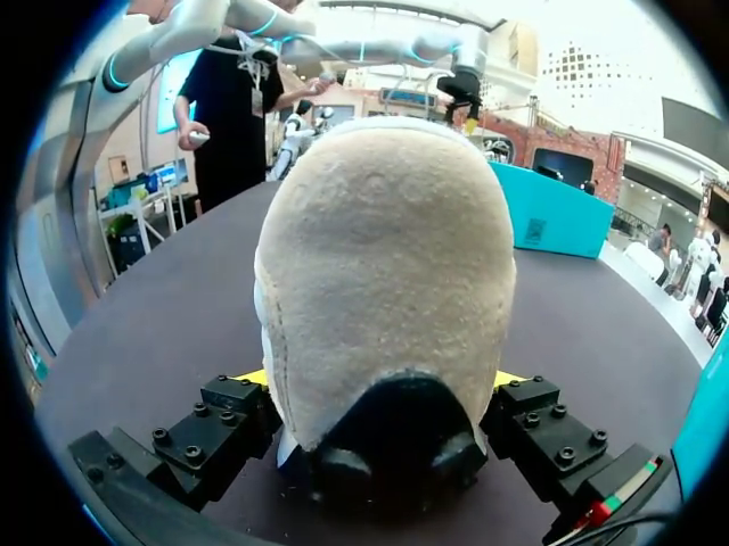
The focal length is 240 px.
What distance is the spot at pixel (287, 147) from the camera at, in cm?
About 257.7 centimetres
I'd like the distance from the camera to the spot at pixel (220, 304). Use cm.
About 19.0 centimetres
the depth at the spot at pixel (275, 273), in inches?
About 2.1 inches
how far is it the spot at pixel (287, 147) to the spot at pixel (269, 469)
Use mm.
About 3282 millimetres
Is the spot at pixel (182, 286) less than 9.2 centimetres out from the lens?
No
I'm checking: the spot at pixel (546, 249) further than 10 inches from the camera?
Yes
